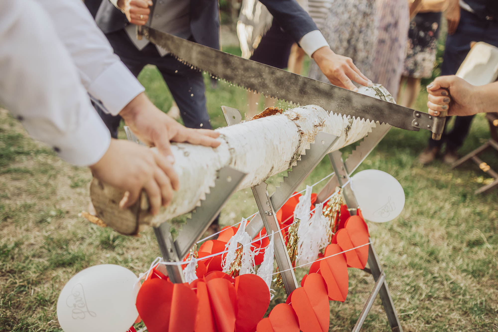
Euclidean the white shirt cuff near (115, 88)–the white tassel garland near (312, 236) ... 0.86 metres
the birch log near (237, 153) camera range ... 0.99 metres
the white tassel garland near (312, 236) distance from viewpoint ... 1.44 metres
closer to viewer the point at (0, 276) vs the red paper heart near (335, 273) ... the red paper heart near (335, 273)
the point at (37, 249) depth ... 1.77 metres
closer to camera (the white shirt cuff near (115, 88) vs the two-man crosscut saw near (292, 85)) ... the white shirt cuff
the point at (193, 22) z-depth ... 1.65 metres
